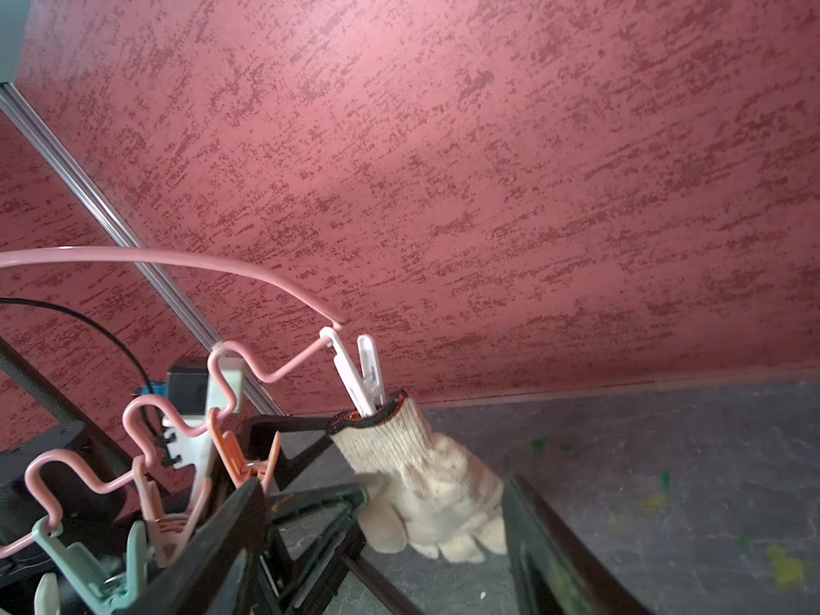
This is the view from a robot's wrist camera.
Question: If the gripper travels 8 centimeters the way it's pointing, do its fingertips stop short of the point level with the white clothespin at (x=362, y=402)?
Answer: Yes

Question: From the gripper, is the white clothespin toward the right or left edge of the image?
Answer: Left

Question: Judging by the picture, is the gripper right of the glove or left of it?
Answer: Left

